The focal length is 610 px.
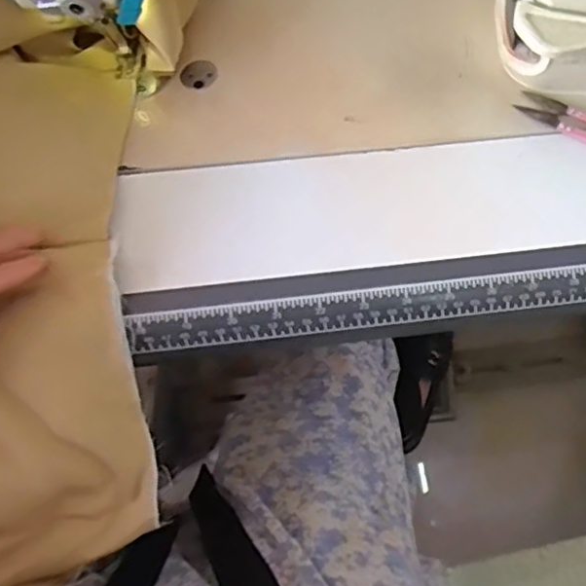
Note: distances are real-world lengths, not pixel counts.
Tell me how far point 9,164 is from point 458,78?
0.282m

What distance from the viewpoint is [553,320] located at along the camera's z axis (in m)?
0.993

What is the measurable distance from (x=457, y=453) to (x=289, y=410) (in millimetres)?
608

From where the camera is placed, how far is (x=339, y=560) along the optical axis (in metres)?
0.463

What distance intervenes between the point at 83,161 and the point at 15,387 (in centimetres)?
13.5

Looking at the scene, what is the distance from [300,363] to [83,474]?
197mm

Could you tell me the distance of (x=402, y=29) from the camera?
16.56 inches

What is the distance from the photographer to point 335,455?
499 millimetres

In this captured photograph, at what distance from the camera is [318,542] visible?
0.467m

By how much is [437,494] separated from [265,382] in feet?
1.980

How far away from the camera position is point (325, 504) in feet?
1.575

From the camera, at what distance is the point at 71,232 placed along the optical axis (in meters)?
0.406

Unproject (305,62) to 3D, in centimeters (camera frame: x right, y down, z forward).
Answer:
(1.3, -16.4, 42.8)

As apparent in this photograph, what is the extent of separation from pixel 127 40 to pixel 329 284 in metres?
0.228

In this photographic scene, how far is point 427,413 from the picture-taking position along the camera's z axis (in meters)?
0.969

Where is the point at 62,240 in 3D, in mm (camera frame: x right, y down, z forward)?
(-125, -35, 406)

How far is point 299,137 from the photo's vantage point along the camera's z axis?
40.7cm

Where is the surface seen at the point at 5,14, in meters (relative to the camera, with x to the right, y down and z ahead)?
(-0.161, -0.168, 0.399)
